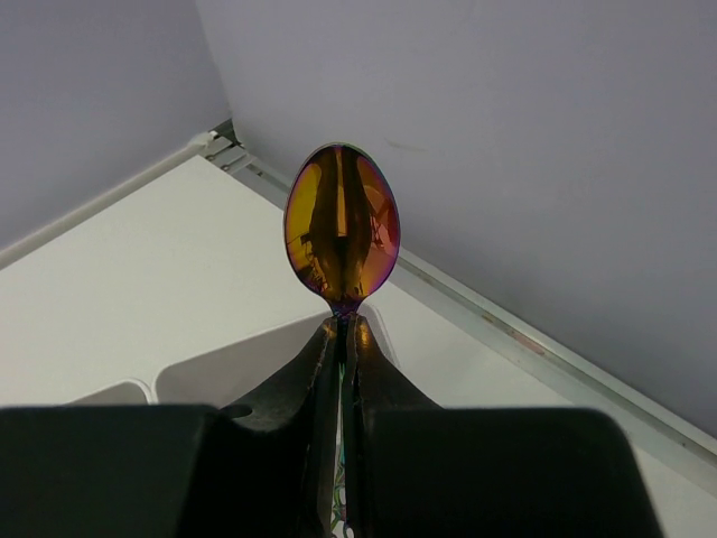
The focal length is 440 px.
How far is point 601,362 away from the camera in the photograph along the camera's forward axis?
0.34m

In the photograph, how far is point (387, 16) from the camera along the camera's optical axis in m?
0.29

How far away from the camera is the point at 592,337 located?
33.4cm

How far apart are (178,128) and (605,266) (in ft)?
1.48

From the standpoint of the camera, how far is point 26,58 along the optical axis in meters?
0.36

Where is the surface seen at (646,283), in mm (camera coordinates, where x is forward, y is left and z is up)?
(275, -180, -7)

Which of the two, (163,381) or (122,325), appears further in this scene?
(122,325)

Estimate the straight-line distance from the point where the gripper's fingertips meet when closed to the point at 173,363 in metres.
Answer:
0.07

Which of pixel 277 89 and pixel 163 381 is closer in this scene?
pixel 163 381

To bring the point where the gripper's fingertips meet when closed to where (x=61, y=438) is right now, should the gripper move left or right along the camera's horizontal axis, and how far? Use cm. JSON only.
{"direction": "left", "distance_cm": 1.7}

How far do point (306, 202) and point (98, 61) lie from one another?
1.324ft

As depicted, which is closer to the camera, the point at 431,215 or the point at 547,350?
the point at 547,350

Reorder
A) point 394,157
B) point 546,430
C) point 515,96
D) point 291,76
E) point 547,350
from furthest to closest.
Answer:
1. point 291,76
2. point 394,157
3. point 547,350
4. point 515,96
5. point 546,430

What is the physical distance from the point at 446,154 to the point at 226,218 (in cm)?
21.7

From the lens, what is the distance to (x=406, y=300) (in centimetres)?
35.3

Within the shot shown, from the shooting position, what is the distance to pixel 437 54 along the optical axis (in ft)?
0.93

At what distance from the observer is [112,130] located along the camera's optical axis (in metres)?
0.45

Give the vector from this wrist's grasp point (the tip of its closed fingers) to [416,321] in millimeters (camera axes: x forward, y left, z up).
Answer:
(192, -48, -18)

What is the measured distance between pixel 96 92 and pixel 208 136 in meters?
0.13

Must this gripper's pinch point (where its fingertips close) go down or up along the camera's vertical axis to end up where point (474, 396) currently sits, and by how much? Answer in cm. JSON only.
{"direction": "down", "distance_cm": 6.5}

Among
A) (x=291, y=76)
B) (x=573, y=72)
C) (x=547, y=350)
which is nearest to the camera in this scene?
(x=573, y=72)

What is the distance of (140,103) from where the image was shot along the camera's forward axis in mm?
454

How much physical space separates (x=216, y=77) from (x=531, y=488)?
0.55 m

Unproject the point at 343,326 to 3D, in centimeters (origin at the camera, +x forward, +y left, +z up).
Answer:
(13.0, 0.5, -1.6)

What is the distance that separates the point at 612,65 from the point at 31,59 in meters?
0.44

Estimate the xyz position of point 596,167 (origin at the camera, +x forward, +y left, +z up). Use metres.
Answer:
(0.254, -0.136, 0.060)

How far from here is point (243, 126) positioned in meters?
0.53
